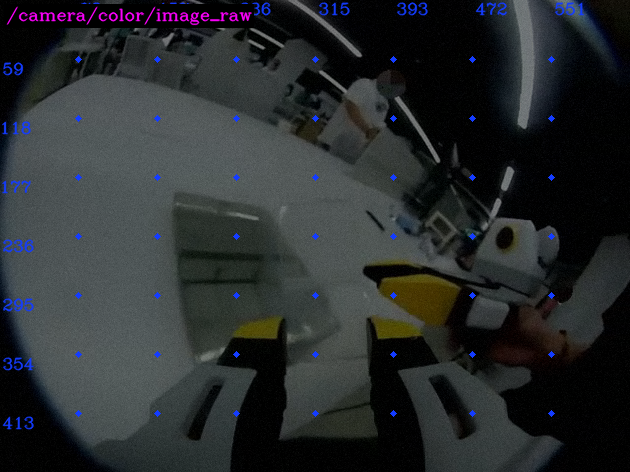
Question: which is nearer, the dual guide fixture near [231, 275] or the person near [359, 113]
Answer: the dual guide fixture

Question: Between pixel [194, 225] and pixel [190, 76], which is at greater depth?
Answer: pixel [190, 76]

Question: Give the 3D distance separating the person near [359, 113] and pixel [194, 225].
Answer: 157.9 cm

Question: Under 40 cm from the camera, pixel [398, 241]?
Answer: no

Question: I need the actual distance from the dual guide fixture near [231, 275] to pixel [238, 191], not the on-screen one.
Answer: 22.1 cm

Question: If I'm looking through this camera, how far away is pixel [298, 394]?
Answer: 17.1 cm

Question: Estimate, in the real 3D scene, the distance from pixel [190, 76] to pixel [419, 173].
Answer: 204.8 cm

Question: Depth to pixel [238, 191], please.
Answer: 39.8 cm

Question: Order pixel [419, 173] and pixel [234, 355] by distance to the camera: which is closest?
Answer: pixel [234, 355]

